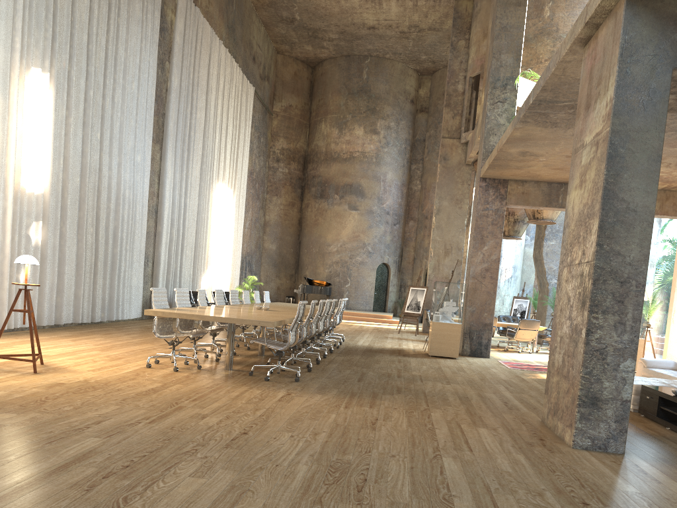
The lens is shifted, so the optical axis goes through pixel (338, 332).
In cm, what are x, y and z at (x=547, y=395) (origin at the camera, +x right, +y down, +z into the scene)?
(217, 65, 605)

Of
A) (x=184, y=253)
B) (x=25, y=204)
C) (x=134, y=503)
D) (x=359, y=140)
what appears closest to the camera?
(x=134, y=503)

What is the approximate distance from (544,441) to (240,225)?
18755 millimetres

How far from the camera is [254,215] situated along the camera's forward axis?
2500 centimetres

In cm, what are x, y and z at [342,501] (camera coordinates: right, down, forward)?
(2, 96, 332)

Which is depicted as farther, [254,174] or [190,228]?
[254,174]

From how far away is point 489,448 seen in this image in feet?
15.8

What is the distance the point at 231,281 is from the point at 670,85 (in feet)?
60.6

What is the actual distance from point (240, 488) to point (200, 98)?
16.1 meters

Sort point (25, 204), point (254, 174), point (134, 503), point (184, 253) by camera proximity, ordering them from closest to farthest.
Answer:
point (134, 503) → point (25, 204) → point (184, 253) → point (254, 174)

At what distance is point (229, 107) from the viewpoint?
1968 centimetres

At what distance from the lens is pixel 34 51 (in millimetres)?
9626

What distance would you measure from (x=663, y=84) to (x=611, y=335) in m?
2.12

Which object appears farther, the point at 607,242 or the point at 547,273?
the point at 547,273

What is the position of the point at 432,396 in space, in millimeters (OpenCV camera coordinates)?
(1156, 784, 7126)

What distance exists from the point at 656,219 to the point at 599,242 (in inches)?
990

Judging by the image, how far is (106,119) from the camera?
12.1 metres

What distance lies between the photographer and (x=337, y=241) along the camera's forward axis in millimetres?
26285

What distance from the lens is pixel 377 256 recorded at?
26496mm

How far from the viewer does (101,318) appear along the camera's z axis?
12.6 meters

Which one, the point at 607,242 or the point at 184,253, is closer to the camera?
the point at 607,242

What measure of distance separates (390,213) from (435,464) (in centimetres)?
2335

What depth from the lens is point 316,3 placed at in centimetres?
2132
